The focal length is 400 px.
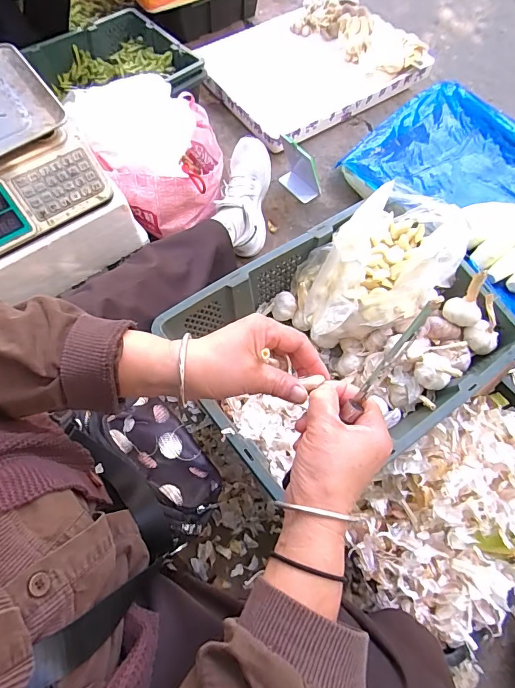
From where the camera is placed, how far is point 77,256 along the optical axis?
72.1cm

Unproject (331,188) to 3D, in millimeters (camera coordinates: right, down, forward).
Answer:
(196, -413, 1057)

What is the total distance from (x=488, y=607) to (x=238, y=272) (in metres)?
0.59

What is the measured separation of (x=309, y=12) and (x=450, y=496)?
148.6cm

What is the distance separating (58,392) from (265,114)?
4.492 feet

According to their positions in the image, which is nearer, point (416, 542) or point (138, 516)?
point (138, 516)

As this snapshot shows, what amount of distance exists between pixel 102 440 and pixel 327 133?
1.09m

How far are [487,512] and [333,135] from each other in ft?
3.39

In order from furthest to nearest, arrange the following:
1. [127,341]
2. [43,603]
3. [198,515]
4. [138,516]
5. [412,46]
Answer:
[412,46] → [198,515] → [138,516] → [127,341] → [43,603]

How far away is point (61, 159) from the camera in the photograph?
0.64 m

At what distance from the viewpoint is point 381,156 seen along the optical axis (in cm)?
102.7

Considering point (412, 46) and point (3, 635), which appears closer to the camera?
point (3, 635)

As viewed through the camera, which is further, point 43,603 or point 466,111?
point 466,111

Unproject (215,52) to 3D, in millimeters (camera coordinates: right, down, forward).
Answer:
(-133, -916, 1250)

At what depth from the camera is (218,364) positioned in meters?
0.30

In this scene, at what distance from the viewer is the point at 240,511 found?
732mm

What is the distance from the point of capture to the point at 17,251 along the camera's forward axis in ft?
2.11

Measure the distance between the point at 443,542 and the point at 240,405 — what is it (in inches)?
14.09

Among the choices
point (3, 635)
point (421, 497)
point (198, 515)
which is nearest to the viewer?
point (3, 635)

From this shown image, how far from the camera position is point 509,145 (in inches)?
42.06

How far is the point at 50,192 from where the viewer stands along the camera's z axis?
640 mm

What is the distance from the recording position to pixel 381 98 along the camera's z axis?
46.72 inches

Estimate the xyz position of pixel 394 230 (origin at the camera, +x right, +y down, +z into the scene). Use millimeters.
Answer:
(231, -192, 672)
